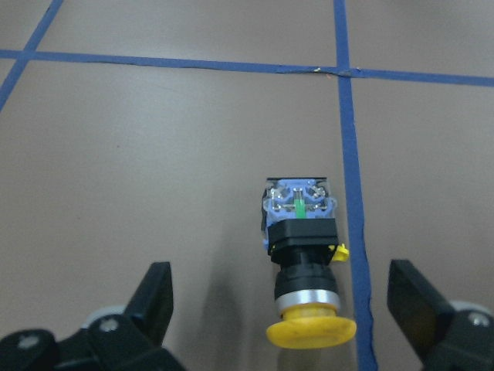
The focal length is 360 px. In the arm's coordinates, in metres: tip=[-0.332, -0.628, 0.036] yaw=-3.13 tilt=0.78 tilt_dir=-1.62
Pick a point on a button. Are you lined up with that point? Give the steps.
Button: at (302, 248)
Going straight down, the gripper lands at: (278, 276)
Error right in the picture ≈ 0.012 m
Error up in the picture ≈ 0.013 m
Picture right, in the arm's axes = (cos(yaw), sin(yaw)) = (cos(-3.13), sin(-3.13)) = (-1.000, -0.012)
Picture up, in the arm's axes = (-sin(yaw), cos(yaw)) = (0.012, -1.000)
Move = error right × picture right + error up × picture up = 0.012 × (-1.000, -0.012) + 0.013 × (0.012, -1.000) = (-0.012, -0.013) m
Goal = tip + move = (-0.332, -0.628) + (-0.012, -0.013) = (-0.344, -0.641) m
Distance to move = √((-0.012)² + (-0.013)²) = 0.018 m
Lined up (within 0.02 m)? 0.018 < 0.02, so yes
